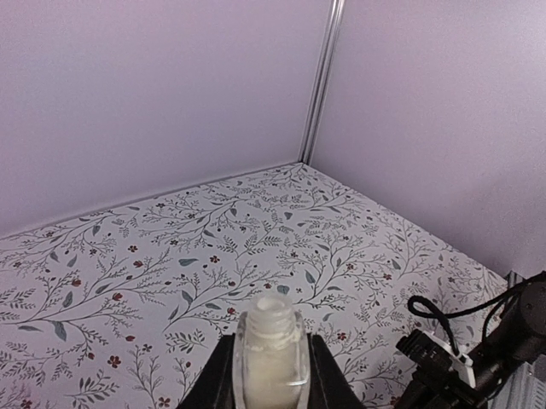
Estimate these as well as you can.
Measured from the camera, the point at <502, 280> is 21 inches away.
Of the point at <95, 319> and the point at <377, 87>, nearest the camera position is the point at <95, 319>.
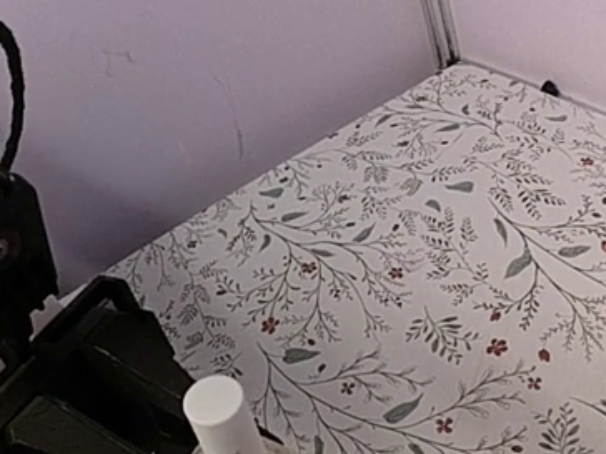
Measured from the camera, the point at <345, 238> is 23 inches away.
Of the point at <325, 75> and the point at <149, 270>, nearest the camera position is the point at <149, 270>.
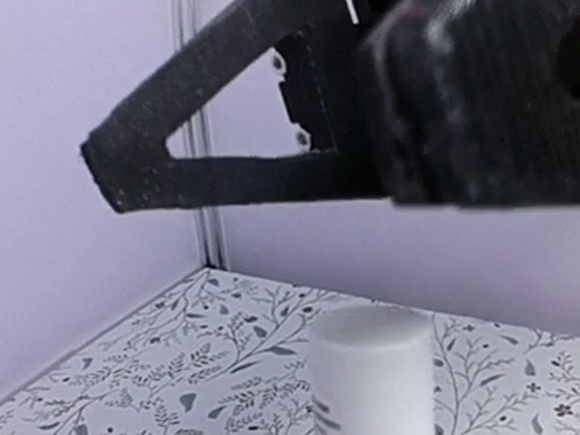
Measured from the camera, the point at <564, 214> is 24 inches away.
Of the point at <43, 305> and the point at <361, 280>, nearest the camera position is the point at <43, 305>.
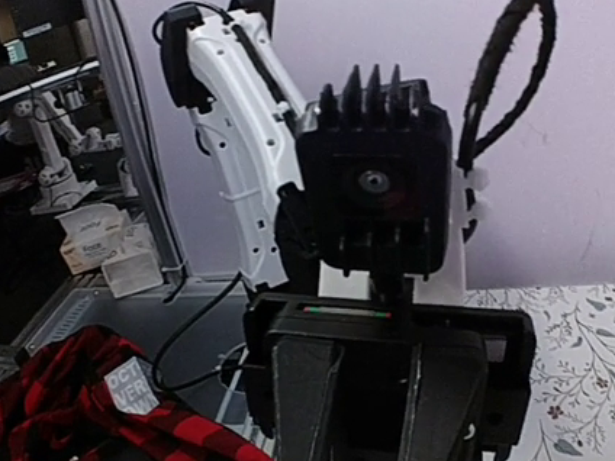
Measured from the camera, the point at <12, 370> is 27 inches away.
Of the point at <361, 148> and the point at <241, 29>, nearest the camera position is the point at <361, 148>.
